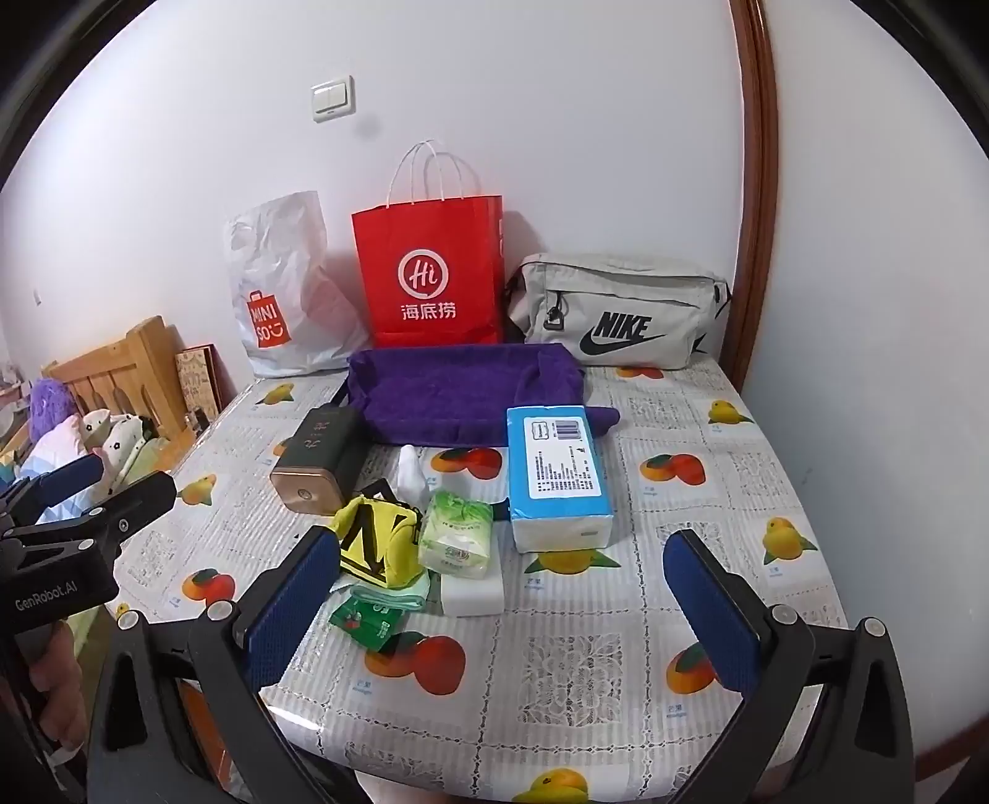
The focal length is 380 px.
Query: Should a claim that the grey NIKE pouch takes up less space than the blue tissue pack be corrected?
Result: yes
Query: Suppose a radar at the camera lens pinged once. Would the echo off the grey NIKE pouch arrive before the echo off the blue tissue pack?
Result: no
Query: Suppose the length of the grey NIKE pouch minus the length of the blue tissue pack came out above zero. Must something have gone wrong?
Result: no
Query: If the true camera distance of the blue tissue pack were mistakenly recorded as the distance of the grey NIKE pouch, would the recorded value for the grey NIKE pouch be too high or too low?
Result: too low
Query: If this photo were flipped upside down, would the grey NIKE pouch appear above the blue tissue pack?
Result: no
